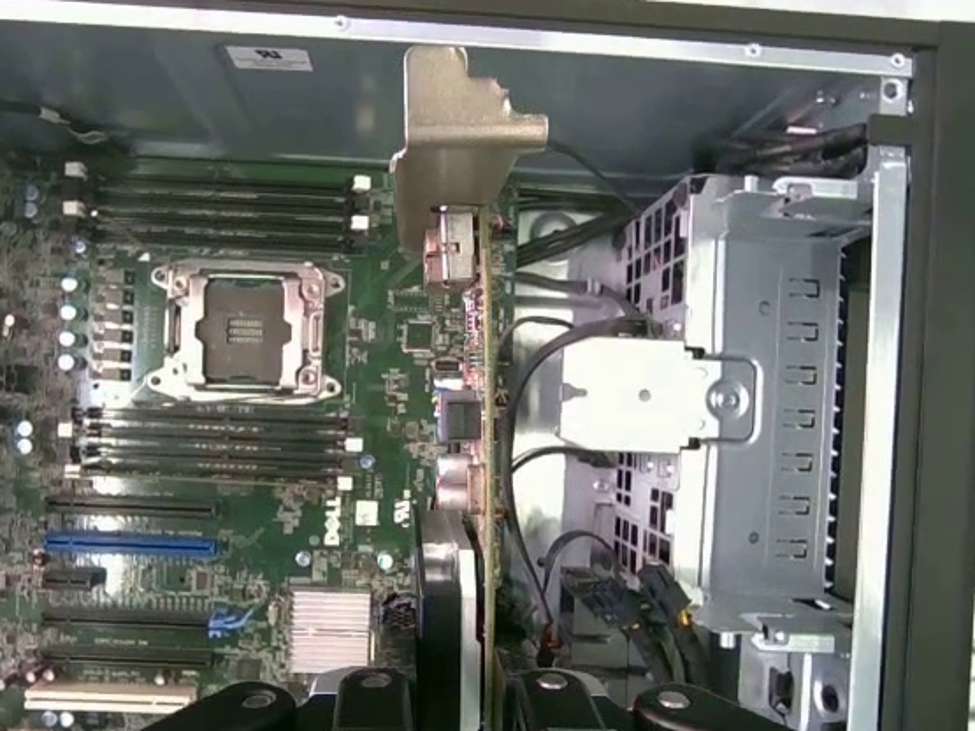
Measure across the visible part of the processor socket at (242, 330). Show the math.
True span ≈ 8.4 cm
Edges: (165, 329), (323, 333)
Span in pixels = √((323 - 165)² + (333 - 329)²) = 158 px
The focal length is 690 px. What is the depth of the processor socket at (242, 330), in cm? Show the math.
Depth = focal length · true span / span in pixels = 690 · 8.4 / 158 = 36.7 cm
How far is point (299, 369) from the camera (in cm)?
36.7
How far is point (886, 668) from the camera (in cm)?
23.3
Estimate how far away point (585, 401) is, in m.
0.30
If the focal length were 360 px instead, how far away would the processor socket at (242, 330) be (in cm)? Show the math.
Depth = focal length · true span / span in pixels = 360 · 8.4 / 158 = 19.1 cm
